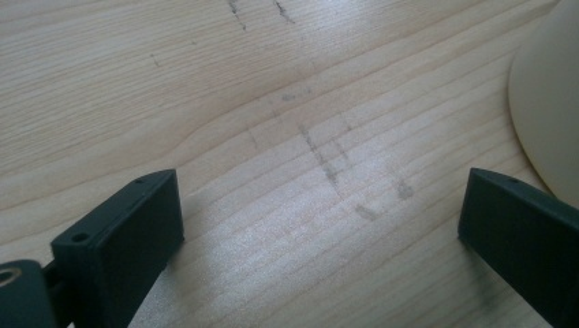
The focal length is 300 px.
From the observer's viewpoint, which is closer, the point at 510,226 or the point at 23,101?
the point at 510,226

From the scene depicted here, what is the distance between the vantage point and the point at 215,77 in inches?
5.14

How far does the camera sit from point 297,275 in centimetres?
9.8

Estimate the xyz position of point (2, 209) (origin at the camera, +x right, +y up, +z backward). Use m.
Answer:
(-0.105, -0.017, -0.107)

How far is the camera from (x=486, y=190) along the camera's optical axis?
78mm

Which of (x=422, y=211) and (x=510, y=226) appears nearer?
(x=510, y=226)

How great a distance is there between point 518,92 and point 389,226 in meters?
0.077

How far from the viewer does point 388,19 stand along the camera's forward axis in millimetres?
145

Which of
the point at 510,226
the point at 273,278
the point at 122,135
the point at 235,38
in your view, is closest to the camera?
the point at 510,226

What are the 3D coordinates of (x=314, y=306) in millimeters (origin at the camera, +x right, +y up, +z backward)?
(8, -46, -95)

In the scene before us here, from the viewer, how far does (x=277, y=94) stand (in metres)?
0.127

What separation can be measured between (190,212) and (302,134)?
0.170 ft

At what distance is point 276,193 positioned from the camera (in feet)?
0.360

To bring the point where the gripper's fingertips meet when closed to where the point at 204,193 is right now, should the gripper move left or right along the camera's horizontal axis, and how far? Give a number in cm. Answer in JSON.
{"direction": "left", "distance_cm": 4.1}

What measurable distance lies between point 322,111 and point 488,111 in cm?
7.0

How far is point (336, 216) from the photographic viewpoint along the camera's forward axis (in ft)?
0.348

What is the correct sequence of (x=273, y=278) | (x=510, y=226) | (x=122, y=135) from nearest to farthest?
(x=510, y=226) → (x=273, y=278) → (x=122, y=135)

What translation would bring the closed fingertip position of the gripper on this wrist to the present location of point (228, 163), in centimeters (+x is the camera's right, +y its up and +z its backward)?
(-3.3, 0.8, -0.1)

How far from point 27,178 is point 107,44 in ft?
0.224

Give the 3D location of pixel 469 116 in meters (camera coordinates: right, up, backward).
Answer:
(0.075, 0.020, -0.123)

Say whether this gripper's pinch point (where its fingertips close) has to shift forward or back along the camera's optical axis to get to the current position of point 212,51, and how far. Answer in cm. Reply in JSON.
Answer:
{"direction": "forward", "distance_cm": 2.3}

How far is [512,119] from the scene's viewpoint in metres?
0.120

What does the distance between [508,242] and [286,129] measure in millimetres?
81

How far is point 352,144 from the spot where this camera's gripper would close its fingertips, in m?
0.022

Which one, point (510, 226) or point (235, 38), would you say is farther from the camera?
point (235, 38)

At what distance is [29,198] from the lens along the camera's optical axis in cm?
10.9

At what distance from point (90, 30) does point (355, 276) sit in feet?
0.529
